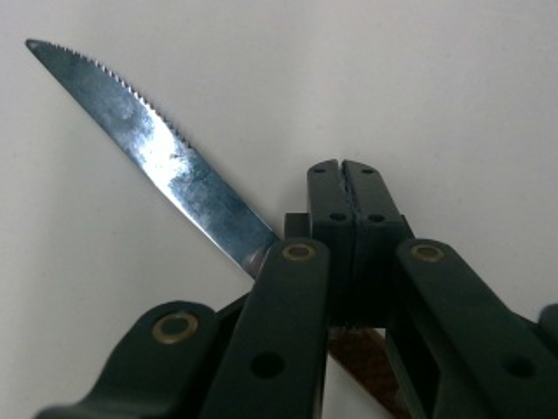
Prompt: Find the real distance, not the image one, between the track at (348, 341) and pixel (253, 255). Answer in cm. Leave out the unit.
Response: can't see any track

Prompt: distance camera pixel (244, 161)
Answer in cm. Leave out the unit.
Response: 11.0

